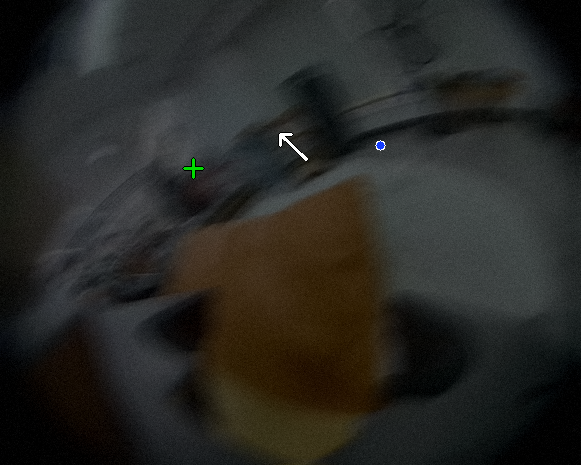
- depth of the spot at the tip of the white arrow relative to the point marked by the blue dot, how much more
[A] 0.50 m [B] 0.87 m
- [B] 0.87 m
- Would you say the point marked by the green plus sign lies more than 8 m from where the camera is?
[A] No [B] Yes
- [A] No
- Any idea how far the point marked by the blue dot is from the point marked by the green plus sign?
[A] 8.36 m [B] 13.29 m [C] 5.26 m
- [C] 5.26 m
